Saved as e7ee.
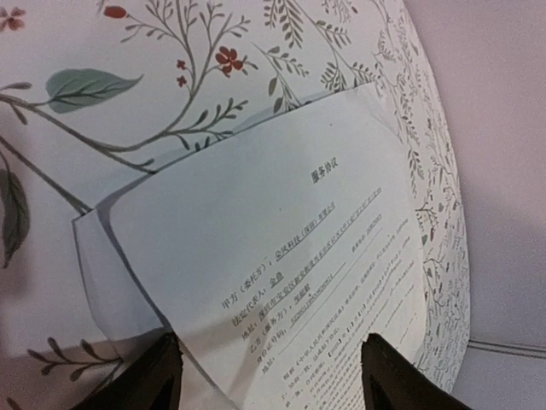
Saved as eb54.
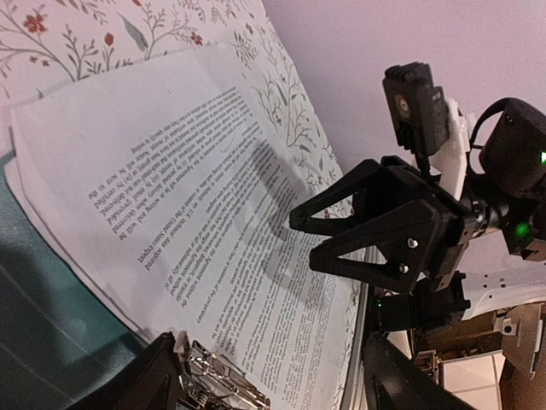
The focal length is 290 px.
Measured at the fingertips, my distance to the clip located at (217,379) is 5.4 cm.
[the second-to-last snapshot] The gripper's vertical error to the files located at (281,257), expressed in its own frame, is 0.7 cm up.
